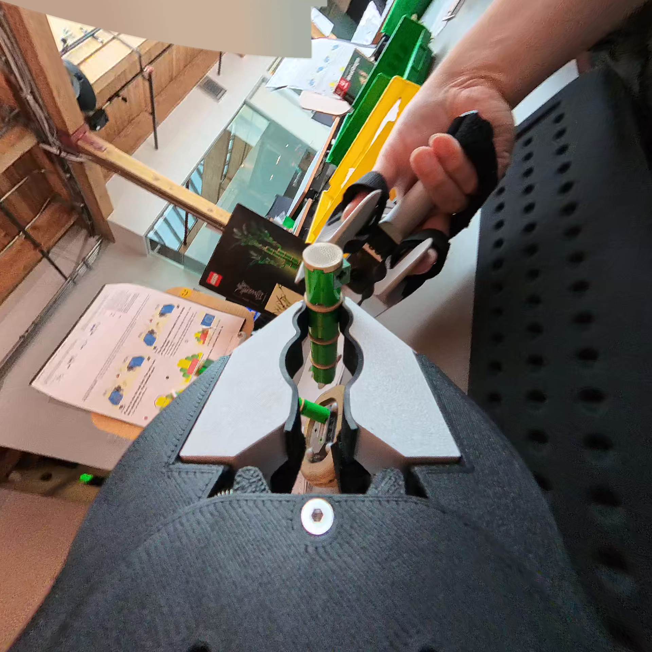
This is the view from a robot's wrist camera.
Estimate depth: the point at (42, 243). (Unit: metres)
3.49 m.

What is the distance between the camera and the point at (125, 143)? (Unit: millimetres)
4228 mm.

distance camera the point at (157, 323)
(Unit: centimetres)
62 cm.

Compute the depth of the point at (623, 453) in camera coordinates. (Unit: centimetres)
11 cm.

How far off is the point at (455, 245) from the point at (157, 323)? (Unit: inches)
24 in.

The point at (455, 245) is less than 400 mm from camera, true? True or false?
True.

